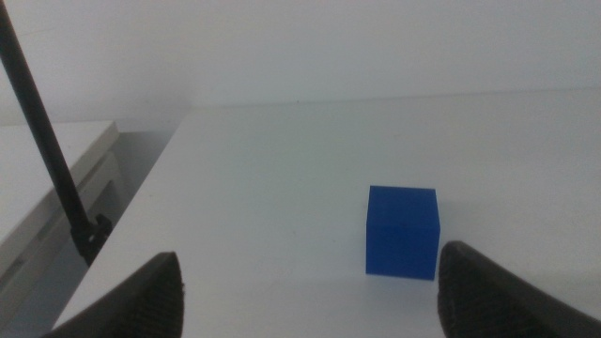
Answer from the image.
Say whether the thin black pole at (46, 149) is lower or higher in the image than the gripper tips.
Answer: higher
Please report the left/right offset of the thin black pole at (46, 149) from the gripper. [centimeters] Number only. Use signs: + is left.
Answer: 25.1
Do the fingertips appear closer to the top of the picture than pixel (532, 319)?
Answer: yes
